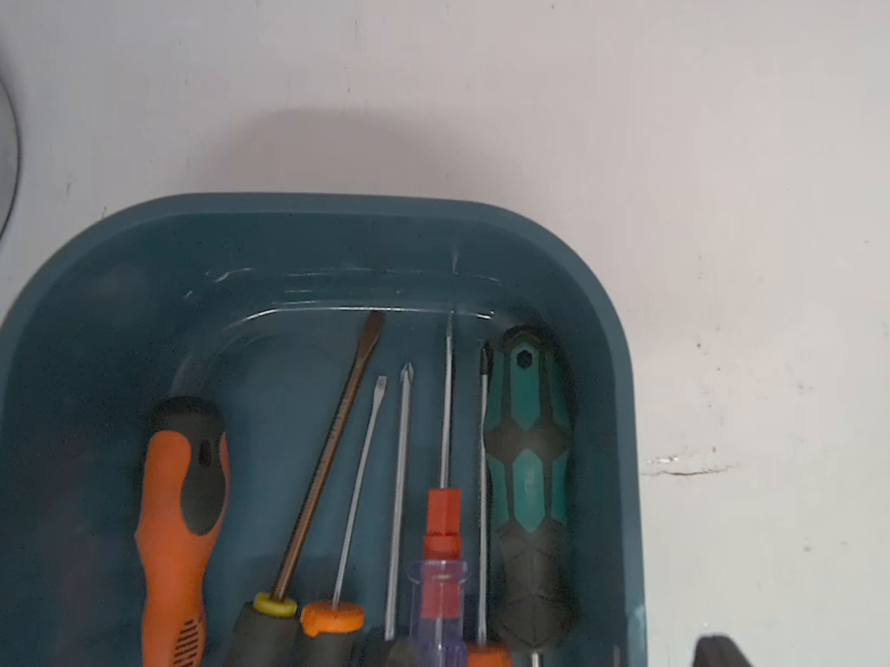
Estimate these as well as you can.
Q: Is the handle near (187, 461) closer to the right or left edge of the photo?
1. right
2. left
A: 2
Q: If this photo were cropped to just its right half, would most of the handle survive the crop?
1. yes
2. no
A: 2
